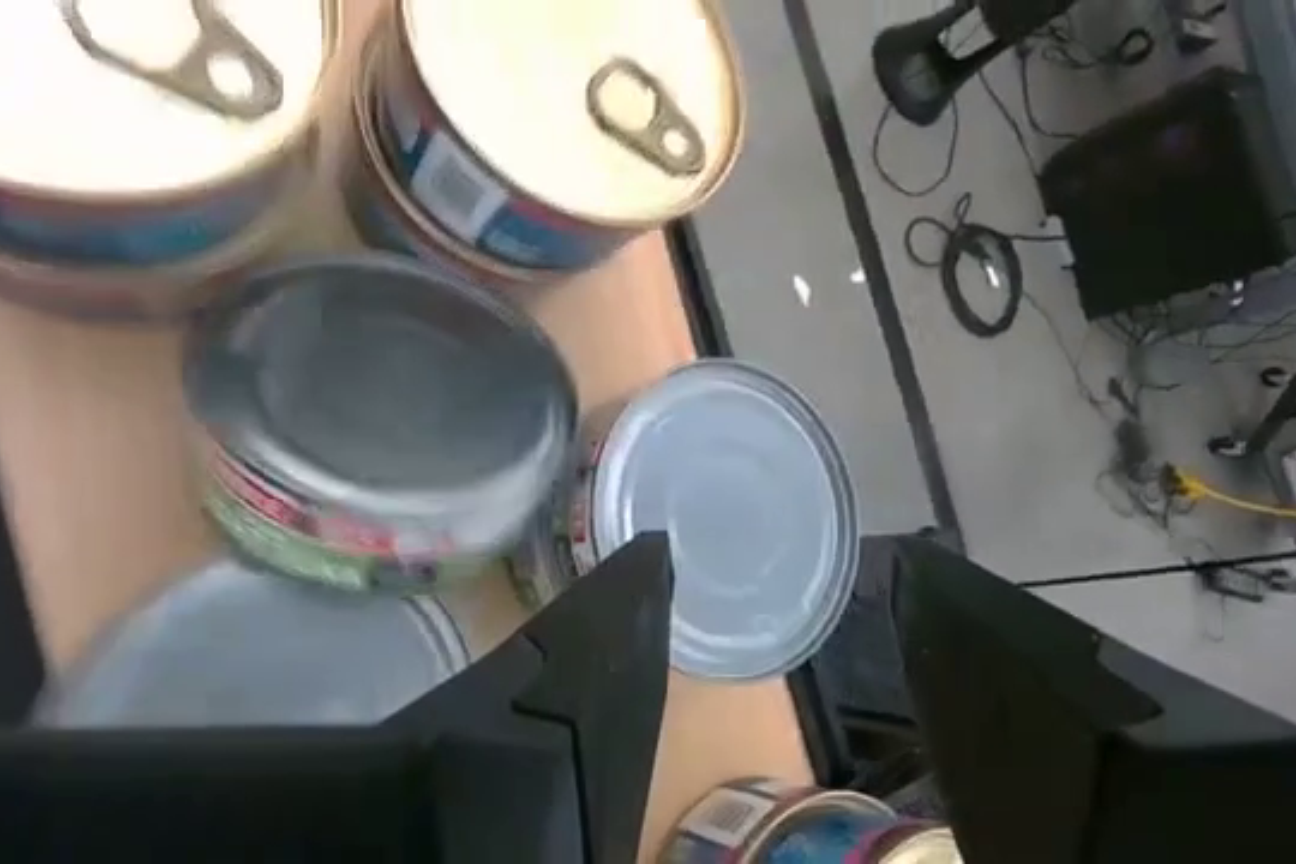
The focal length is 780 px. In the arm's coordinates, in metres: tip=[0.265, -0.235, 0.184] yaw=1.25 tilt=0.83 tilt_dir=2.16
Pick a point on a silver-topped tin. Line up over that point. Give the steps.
Silver-topped tin: pixel (726, 514)
Going straight down, the gripper lands at: (475, 606)
Error right in the image ≈ 0.045 m
Error up in the image ≈ 0.023 m
Image right, in the arm's axes = (cos(yaw), sin(yaw)) = (cos(1.25), sin(1.25)) = (0.315, 0.949)
Image up, in the arm's axes = (-sin(yaw), cos(yaw)) = (-0.949, 0.315)
Move = error right × image right + error up × image up = 0.045 × (0.315, 0.949) + 0.023 × (-0.949, 0.315) = (-0.008, 0.050) m
New position = tip + move = (0.265, -0.235) + (-0.008, 0.050) = (0.257, -0.185) m
Length of the move = √((-0.008)² + 0.050²) = 0.051 m
Lined up to begin with (within 0.02 m)? 0.051 ≥ 0.02, so no
